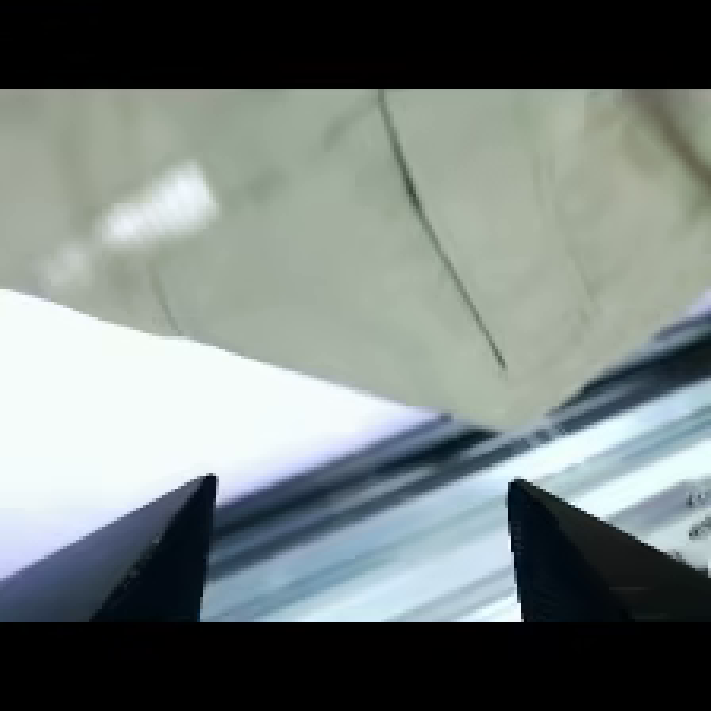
How far off is pixel x=617, y=172 from whoever took this picture (mm)? Number only. -> 332
What's the camera's distance to pixel x=65, y=131 (mm)? Number only. -> 247
Is pixel x=503, y=420 or is pixel x=185, y=366 the farther one from the camera? -> pixel x=503, y=420
What's the depth to pixel x=611, y=287 (mm)? Number only. -> 367
Depth reading at pixel x=468, y=452 (mm)? Number only. -> 397
